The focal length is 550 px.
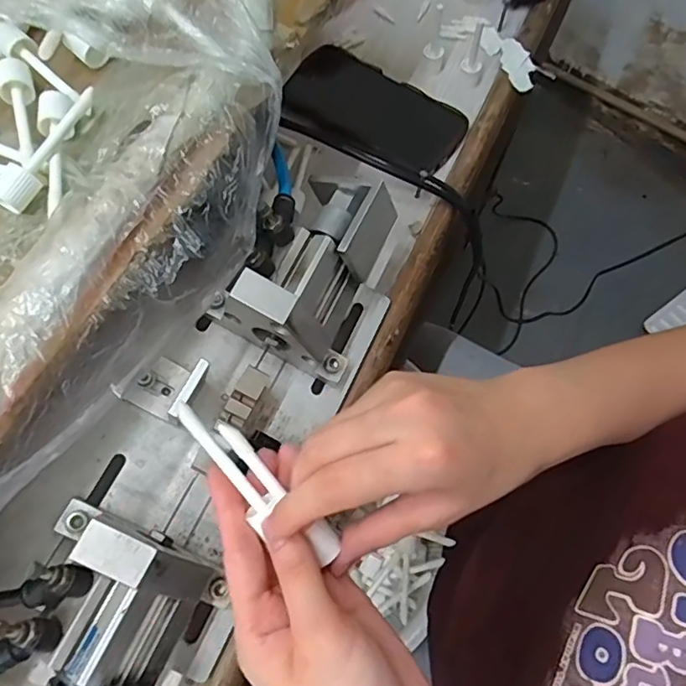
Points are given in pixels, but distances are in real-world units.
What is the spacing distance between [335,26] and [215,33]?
30.6 cm

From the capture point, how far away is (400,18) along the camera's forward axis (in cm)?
56.7

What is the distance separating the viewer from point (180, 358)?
37.0cm

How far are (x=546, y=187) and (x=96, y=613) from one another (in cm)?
139.4

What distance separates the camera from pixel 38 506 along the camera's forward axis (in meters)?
0.33

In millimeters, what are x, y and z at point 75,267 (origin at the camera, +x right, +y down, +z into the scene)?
(-126, -35, 261)

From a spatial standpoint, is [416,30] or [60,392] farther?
[416,30]

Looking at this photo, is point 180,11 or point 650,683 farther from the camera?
point 180,11

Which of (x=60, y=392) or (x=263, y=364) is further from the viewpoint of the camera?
(x=263, y=364)

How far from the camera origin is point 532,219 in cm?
136.5

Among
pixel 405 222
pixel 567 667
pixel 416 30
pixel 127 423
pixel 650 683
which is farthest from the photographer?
pixel 416 30

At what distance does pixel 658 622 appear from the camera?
21.6 cm

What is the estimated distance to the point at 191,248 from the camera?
11.43 inches

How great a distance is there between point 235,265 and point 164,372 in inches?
3.62

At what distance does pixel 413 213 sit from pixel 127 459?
0.976 feet

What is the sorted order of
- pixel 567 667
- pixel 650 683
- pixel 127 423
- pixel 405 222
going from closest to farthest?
pixel 650 683 < pixel 567 667 < pixel 127 423 < pixel 405 222

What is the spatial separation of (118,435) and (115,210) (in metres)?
0.14

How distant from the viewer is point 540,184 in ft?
4.58

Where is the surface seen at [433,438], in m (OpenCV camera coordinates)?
(0.037, 0.038, 0.223)

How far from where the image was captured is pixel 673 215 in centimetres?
141.1

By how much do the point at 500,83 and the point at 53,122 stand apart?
1.319 feet

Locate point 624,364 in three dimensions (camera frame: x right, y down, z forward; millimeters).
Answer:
(148, 11, 292)

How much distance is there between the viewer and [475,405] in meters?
0.25
